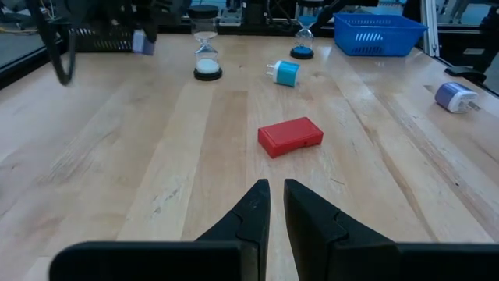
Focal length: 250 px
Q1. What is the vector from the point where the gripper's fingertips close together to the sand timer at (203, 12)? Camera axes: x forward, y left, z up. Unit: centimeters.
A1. (23.1, 7.5, 19.6)

